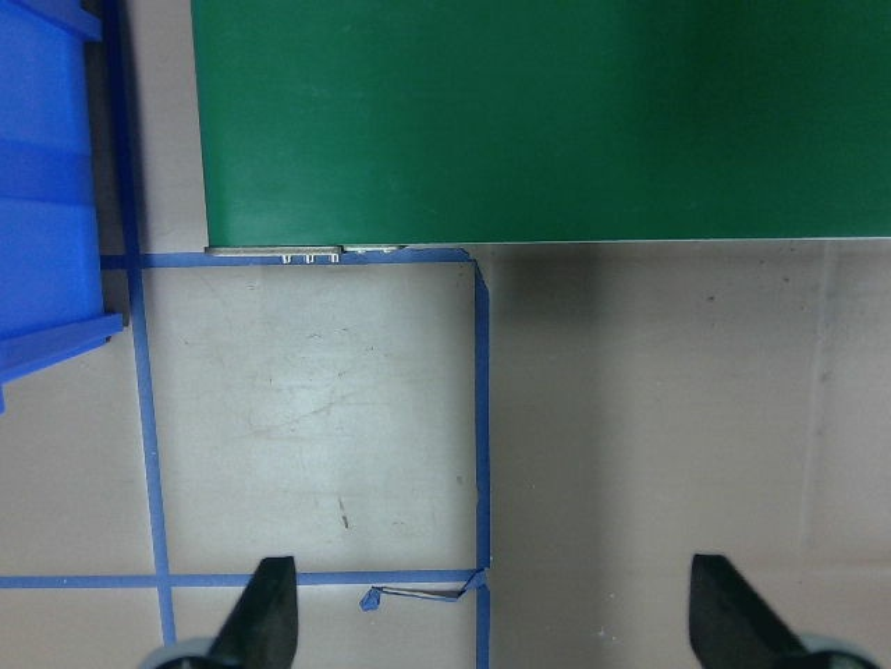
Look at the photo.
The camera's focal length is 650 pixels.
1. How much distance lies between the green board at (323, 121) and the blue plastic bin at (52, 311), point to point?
19.9 centimeters
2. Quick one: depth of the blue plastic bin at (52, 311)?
38.6 centimeters
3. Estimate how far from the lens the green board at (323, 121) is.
36.4 centimeters
